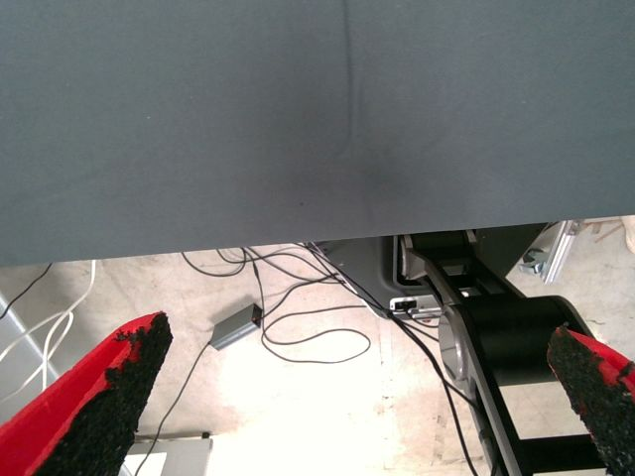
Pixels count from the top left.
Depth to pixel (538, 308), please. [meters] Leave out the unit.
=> 0.525
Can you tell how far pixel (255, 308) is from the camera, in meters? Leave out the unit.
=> 1.203
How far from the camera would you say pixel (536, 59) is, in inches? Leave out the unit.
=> 8.2
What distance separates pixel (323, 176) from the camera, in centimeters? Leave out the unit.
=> 24.0
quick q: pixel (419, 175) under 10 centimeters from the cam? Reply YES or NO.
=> NO.
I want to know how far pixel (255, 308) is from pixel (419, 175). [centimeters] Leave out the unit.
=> 102.9
